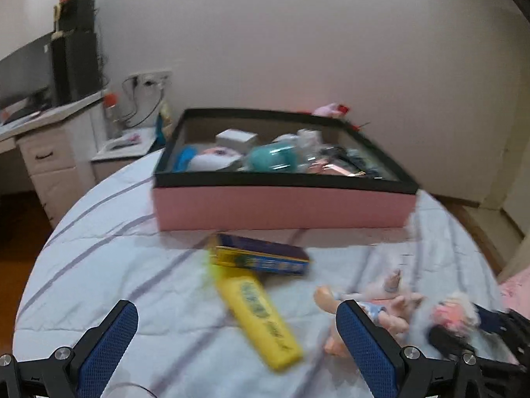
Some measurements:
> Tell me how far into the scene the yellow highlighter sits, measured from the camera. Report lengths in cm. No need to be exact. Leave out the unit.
15
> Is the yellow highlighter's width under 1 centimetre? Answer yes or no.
no
